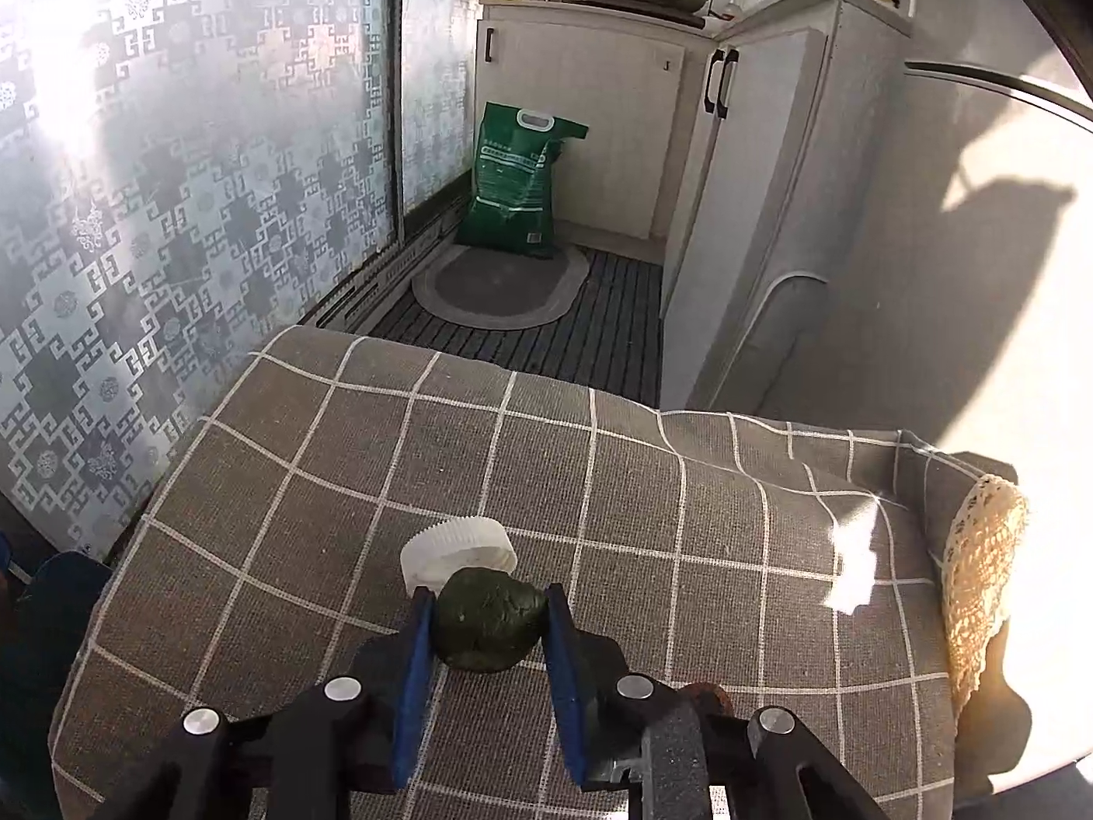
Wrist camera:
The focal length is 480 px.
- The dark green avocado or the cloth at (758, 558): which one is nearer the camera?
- The dark green avocado.
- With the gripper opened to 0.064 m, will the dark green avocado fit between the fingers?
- Yes.
